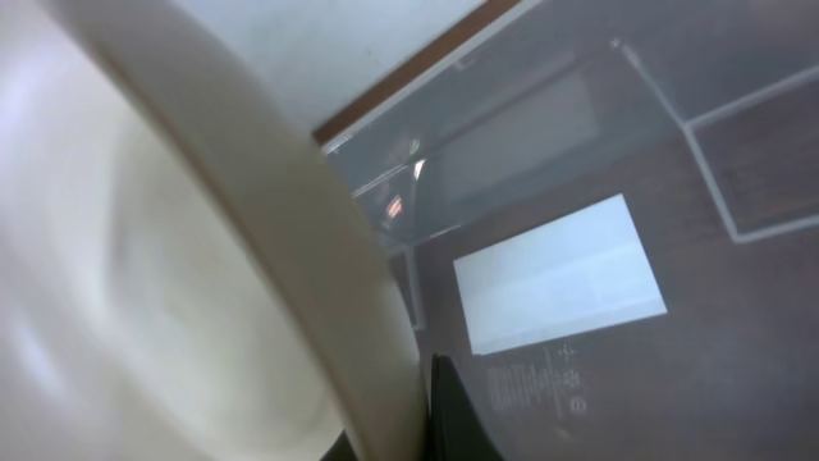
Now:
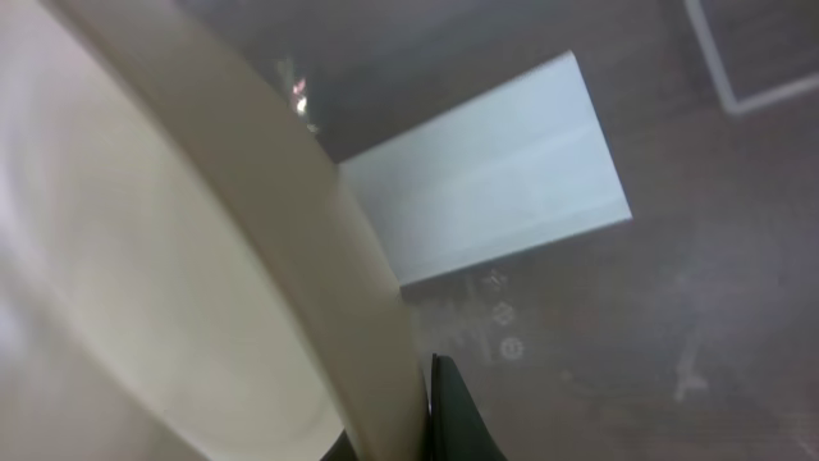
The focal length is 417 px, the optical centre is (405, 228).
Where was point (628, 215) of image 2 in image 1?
[665, 311]
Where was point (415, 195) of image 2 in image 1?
[508, 285]
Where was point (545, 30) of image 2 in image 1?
[603, 176]
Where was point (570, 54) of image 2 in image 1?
[620, 195]
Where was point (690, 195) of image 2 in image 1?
[710, 299]
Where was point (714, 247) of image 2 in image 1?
[731, 339]
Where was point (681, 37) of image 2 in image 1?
[699, 188]
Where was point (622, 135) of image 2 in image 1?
[659, 252]
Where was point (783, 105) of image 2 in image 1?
[775, 240]
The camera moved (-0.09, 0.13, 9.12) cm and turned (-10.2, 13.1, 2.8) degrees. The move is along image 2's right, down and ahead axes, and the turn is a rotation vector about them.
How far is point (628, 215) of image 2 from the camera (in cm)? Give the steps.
Same point in image 1: (665, 311)
Lens distortion: small
Without the rotation = (665, 311) rotated by (10.2, -13.1, -2.8) degrees = (546, 222)
Shift in x = 546 - 628 = -82 px
Pixels from centre = 546 - 405 = 141 px
Depth = (focal length * move right - pixels from centre * move ahead) / shift = (417 * (-0.09) - 141 * 9.12) / (-82) = (-37.53 - 1285.92) / (-82) = -1323.45 / (-82) = 16.1 cm
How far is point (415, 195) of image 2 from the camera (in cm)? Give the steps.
Same point in image 1: (508, 285)
Lens distortion: small
Without the rotation = (508, 285) rotated by (10.2, -13.1, -2.8) degrees = (411, 207)
Shift in y = 207 - 195 = 12 px
Pixels from centre = 207 - 228 = -21 px
Depth = (focal length * move down - pixels from centre * move ahead) / shift = (417 * 0.13 - (-21) * 9.12) / 12 = (54.21 - (-191.52)) / 12 = 245.73 / 12 = 20.5 cm
